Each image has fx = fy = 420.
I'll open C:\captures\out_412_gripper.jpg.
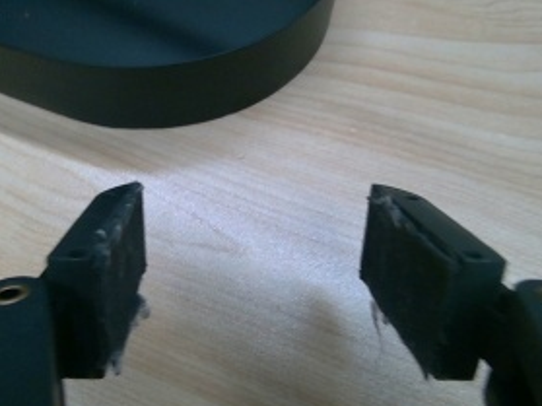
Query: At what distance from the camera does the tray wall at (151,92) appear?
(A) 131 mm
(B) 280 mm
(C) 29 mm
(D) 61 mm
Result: A
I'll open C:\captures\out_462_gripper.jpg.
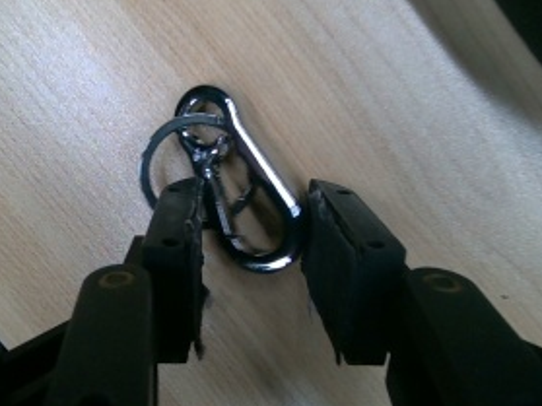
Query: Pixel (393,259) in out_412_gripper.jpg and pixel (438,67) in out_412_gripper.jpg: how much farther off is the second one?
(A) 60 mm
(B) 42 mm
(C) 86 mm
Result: C
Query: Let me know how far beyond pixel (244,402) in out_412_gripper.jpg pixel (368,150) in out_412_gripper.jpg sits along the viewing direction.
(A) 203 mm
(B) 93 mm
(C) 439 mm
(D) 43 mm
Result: D
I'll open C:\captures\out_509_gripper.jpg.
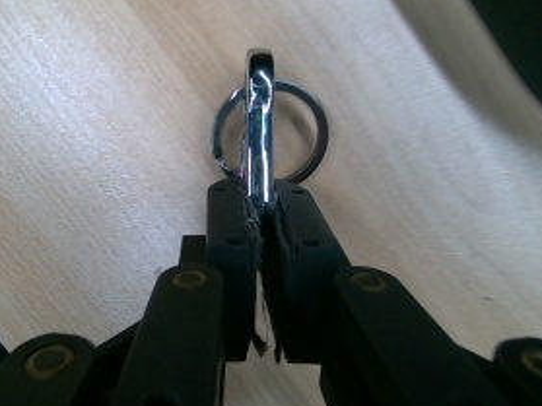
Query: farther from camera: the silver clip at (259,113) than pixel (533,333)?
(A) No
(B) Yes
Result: A
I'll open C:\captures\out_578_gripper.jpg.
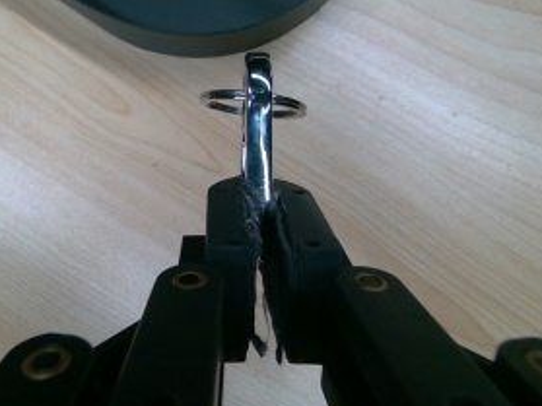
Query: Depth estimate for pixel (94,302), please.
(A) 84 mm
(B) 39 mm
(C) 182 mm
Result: C
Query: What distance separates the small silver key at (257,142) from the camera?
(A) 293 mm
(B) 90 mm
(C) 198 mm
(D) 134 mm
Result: B
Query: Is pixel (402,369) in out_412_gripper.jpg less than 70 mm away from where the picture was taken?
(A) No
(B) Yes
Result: A
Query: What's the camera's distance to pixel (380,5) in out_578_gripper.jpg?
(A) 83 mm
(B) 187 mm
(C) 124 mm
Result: B
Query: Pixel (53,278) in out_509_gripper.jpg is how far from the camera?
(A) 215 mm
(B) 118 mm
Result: B
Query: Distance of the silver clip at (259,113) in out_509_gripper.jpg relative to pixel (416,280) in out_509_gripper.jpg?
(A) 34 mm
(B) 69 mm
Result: B
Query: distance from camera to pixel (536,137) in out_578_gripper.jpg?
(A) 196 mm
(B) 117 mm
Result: A
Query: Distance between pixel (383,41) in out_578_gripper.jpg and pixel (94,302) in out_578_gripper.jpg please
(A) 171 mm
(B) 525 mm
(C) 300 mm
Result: A
